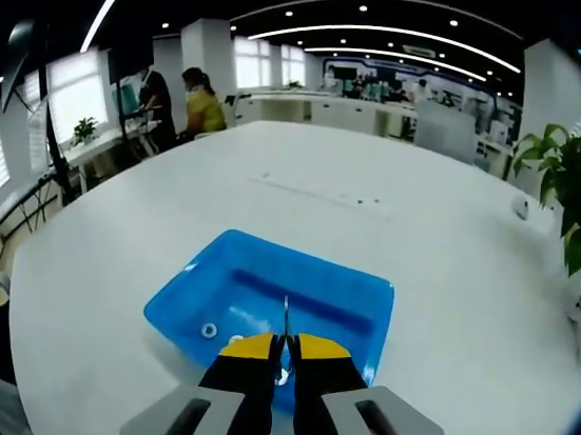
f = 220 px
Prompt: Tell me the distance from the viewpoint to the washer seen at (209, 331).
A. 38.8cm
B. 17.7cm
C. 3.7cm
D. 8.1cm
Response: B

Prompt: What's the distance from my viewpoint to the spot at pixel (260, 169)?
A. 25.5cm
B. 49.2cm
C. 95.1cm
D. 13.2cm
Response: B

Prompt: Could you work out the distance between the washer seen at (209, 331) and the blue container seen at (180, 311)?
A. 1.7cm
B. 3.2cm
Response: B

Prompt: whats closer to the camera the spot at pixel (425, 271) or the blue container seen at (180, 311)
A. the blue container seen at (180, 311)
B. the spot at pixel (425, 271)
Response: A

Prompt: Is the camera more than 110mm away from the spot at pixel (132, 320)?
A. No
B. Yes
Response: B

